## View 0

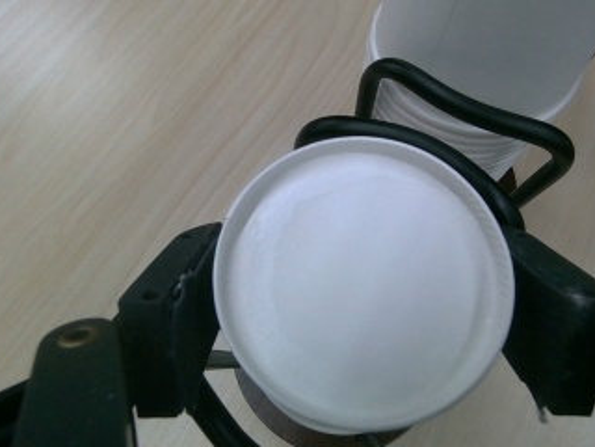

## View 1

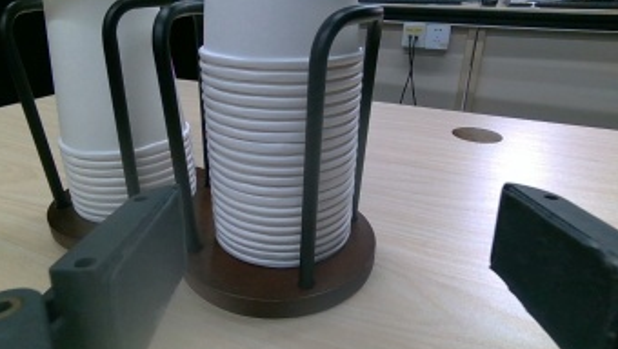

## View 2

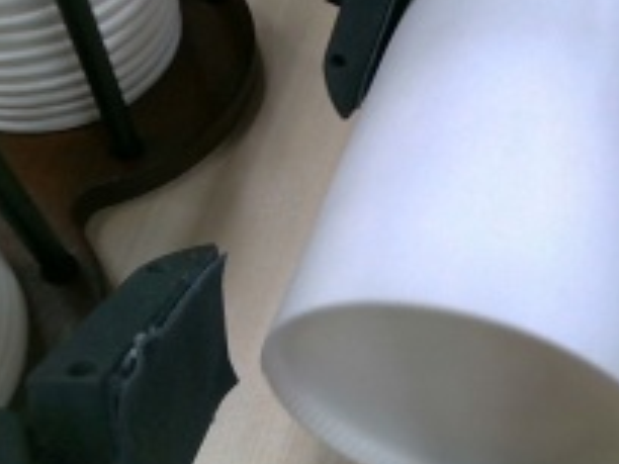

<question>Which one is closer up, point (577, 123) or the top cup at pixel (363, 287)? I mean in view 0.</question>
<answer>top cup at pixel (363, 287)</answer>
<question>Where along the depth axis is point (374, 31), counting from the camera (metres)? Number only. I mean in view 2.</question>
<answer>0.119</answer>
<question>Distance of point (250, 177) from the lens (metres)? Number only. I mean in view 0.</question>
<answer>0.250</answer>
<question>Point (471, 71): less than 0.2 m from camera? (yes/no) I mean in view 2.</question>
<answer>Yes</answer>
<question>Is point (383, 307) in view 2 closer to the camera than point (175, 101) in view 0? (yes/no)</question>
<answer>Yes</answer>
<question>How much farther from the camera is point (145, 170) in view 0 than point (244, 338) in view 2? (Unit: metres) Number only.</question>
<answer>0.086</answer>
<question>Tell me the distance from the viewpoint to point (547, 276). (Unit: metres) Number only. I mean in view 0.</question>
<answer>0.069</answer>
